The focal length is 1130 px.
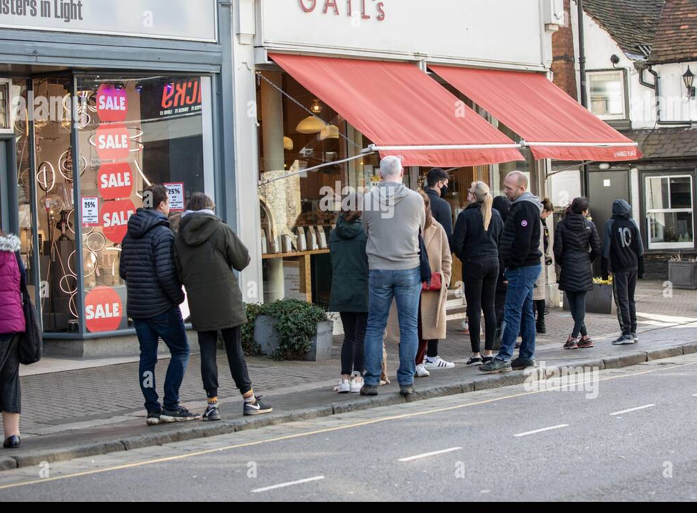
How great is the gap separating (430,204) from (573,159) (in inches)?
214

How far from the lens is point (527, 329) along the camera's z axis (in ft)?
39.6

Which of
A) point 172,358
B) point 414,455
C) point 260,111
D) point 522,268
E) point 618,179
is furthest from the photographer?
point 618,179

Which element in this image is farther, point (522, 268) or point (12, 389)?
point (522, 268)

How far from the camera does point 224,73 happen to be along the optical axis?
46.5 feet

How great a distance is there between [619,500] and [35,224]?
9.02m

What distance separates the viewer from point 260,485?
7.22 m

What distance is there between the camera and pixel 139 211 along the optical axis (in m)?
9.52

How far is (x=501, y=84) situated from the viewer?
1783 centimetres

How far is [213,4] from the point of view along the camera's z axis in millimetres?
14097

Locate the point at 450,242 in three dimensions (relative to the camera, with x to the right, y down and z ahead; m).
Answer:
(1.13, -0.15, 12.43)

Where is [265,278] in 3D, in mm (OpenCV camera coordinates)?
(-1114, 293, 15183)

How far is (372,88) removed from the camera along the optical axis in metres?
15.2

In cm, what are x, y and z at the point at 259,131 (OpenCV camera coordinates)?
(-120, -169, 1518)

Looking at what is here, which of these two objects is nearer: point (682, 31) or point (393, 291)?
point (393, 291)

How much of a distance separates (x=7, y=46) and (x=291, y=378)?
4.70 m

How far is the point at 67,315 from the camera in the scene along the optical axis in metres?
13.5

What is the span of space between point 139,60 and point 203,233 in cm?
467

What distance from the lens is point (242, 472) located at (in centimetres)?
769

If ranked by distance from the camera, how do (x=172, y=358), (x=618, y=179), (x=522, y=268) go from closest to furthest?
1. (x=172, y=358)
2. (x=522, y=268)
3. (x=618, y=179)

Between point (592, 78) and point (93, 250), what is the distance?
64.8 feet

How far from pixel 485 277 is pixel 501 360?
1015 millimetres
